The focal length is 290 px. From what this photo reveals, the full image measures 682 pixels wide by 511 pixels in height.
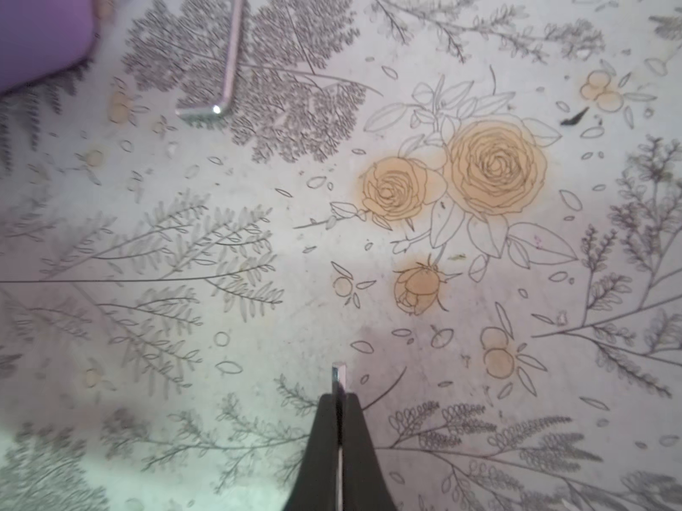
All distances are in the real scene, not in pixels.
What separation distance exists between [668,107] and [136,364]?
0.239 meters

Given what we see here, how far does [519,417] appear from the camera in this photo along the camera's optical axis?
105 mm

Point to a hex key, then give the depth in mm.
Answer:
(338, 371), 112 mm

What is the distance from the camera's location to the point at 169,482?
0.117m

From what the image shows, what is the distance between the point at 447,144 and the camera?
12.0 centimetres

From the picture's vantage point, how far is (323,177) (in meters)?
0.125

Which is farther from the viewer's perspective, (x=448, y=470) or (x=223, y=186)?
(x=223, y=186)

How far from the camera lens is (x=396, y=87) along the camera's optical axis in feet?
0.413

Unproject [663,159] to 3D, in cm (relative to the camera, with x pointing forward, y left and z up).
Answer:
(10.9, -12.4, 3.5)

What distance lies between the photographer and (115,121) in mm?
142

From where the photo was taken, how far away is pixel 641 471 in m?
0.098

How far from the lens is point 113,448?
0.122 metres

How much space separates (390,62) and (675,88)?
113 millimetres

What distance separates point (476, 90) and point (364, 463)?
13.4cm

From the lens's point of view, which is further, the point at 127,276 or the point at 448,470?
the point at 127,276

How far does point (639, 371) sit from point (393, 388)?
86 millimetres

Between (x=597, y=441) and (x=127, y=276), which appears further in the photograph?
(x=127, y=276)

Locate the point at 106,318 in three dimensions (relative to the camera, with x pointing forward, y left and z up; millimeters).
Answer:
(129, 105, -26)
